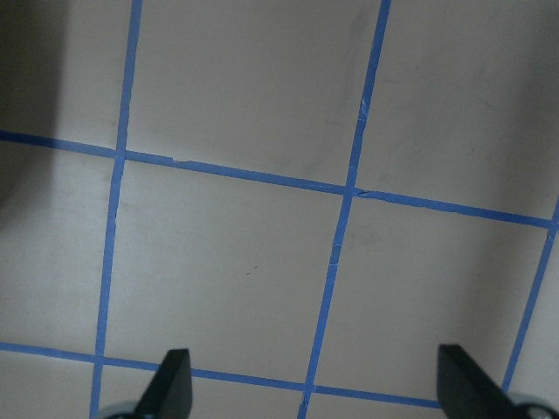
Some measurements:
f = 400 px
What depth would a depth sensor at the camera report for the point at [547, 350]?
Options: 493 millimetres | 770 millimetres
493 millimetres
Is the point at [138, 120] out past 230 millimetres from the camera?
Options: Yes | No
Yes
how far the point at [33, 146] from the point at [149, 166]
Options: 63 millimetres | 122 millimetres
122 millimetres
